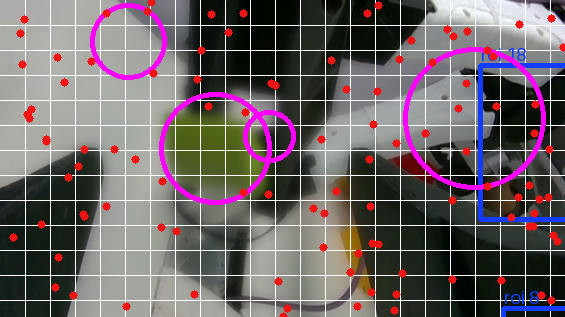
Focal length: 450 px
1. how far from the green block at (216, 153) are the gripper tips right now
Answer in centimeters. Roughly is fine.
Around 1 centimeter.
